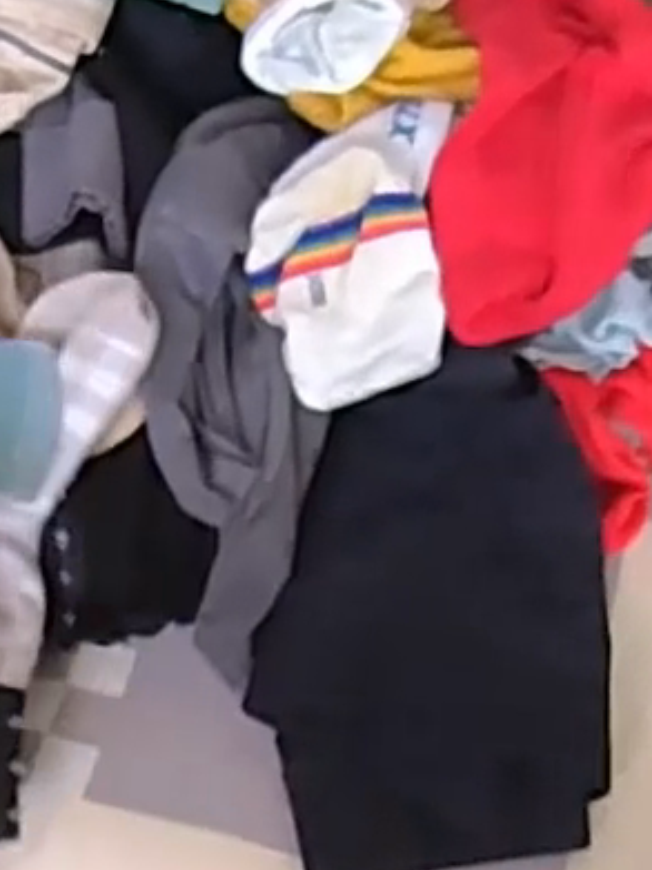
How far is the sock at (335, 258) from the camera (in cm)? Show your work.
Edges: (348, 129), (340, 410)
Actual span ≈ 11.6 cm
Span in the image = √((348 - 340)² + (410 - 129)²) = 281 px
Focal length ≈ 1420 px
Depth = focal length × actual span / span in the image = 1420 × 11.6 / 281 = 58.6 cm
